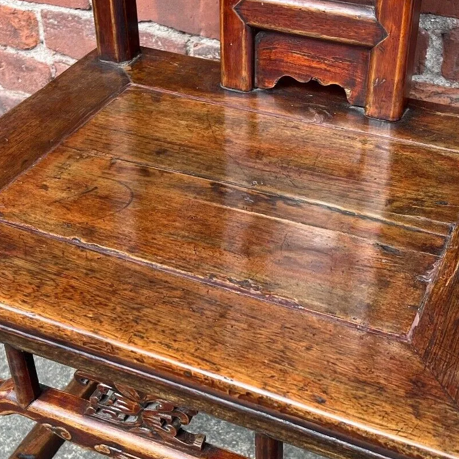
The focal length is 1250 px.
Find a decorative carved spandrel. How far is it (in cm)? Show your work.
Pixel: (144, 415)
Edges: (92, 394), (204, 438)
Size in the image = sqrt((204 - 92)^2 + (438 - 394)^2) = 120 px
Physical size ≈ 8.9 cm
Distance from the camera = focal length * physical size / size in the image = 1250 * 8.9 / 120 = 92.7 cm
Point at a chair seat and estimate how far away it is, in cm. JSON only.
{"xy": [253, 249], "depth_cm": 89.8}
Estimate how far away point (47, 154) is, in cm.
99.9
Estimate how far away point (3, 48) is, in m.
1.452
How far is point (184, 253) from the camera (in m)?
0.893
